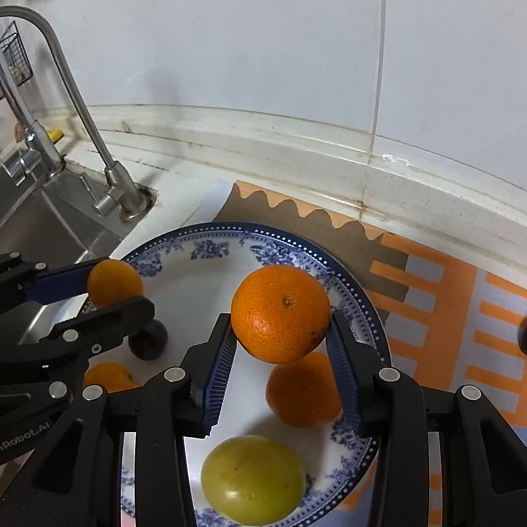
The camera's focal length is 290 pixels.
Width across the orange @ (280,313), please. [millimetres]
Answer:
38 millimetres
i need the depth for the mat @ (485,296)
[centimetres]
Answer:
16.5 centimetres
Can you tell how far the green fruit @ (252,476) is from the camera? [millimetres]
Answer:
86 millimetres
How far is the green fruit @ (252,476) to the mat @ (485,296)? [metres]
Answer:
0.186 metres
